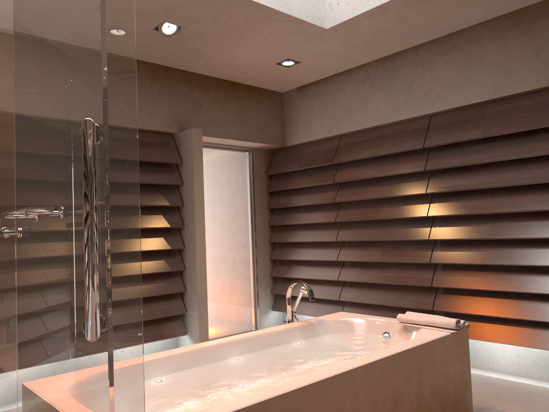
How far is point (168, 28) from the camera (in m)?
3.232
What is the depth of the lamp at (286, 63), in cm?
406.0
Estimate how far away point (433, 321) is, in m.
2.650
